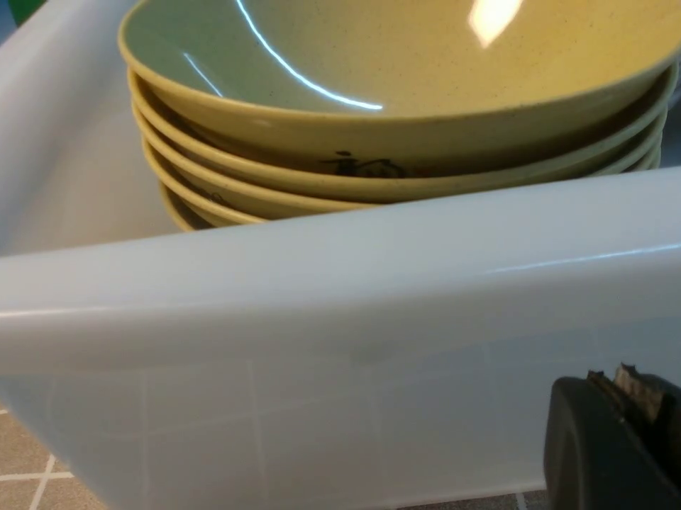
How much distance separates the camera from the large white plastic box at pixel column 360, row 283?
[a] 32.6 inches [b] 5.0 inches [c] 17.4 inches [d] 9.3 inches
[b]
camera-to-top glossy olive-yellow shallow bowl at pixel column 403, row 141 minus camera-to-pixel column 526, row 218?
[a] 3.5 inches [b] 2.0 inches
[b]
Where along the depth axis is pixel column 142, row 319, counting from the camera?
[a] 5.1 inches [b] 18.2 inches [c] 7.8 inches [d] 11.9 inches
[a]
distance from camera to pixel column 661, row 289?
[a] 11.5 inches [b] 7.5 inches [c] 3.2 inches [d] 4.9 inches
[d]
